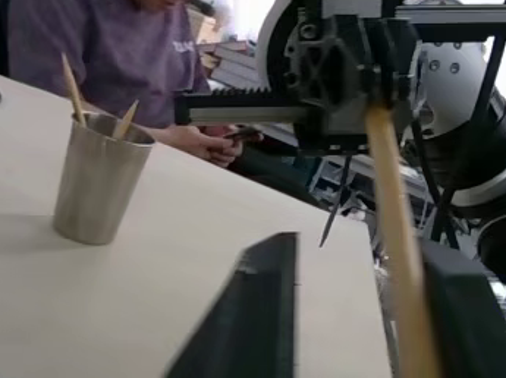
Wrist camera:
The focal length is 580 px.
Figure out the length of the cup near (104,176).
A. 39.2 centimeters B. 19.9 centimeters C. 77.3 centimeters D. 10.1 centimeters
D
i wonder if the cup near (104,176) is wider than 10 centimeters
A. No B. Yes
A
